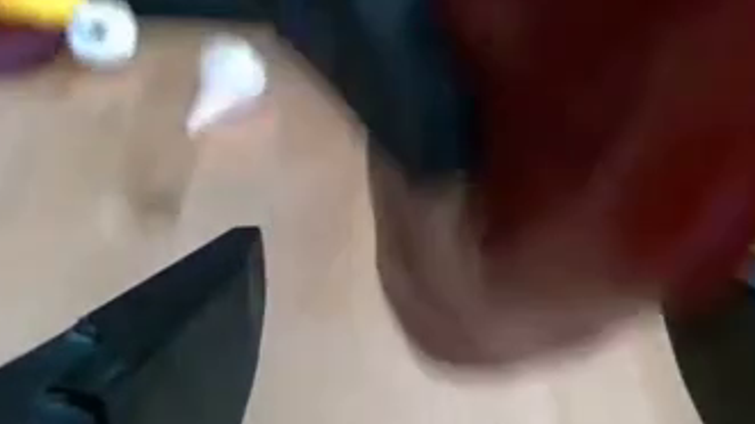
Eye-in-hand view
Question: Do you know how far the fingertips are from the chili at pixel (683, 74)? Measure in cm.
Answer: 5.4

